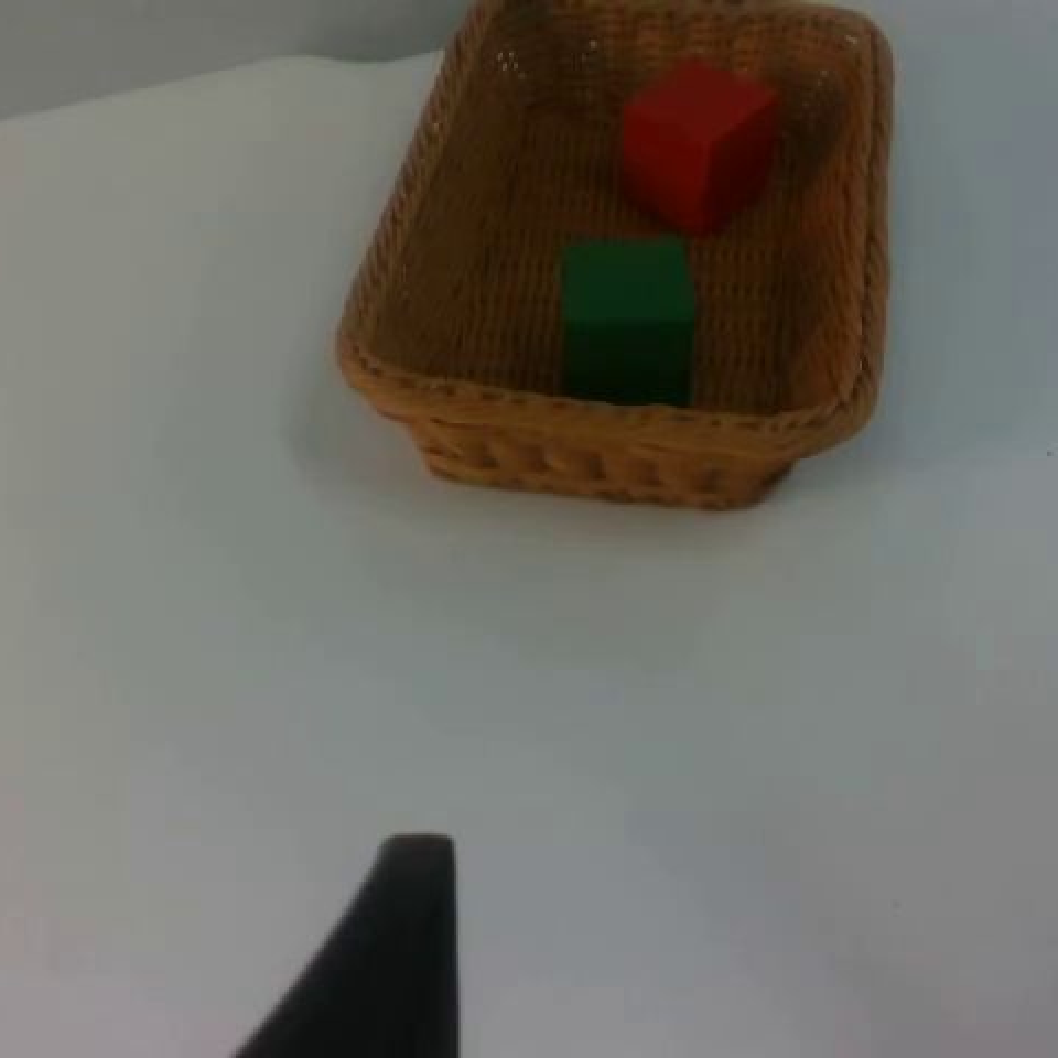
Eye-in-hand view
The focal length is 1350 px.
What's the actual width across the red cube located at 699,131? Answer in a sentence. A grasp on the red cube located at 699,131 requires a jaw opening of about 74 mm.
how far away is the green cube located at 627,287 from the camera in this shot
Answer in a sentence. The distance from the camera to the green cube located at 627,287 comes out to 506 mm.
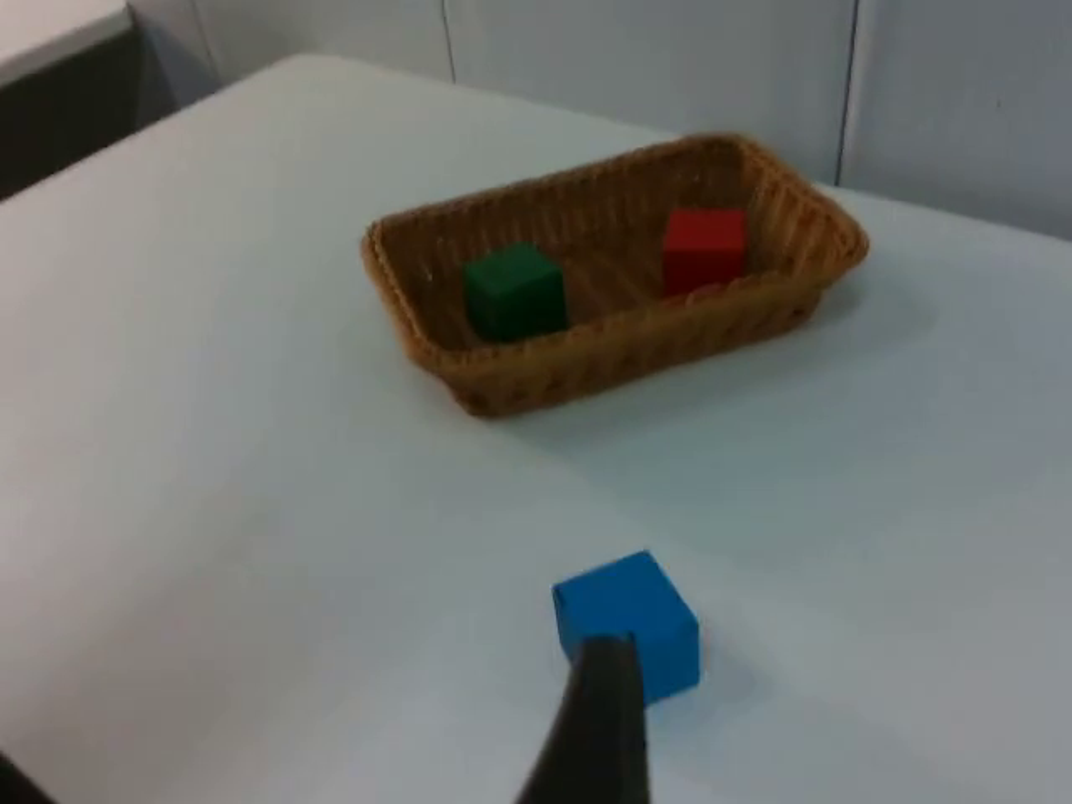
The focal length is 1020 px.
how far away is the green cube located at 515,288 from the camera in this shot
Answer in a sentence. The distance from the camera to the green cube located at 515,288 comes out to 619 mm.
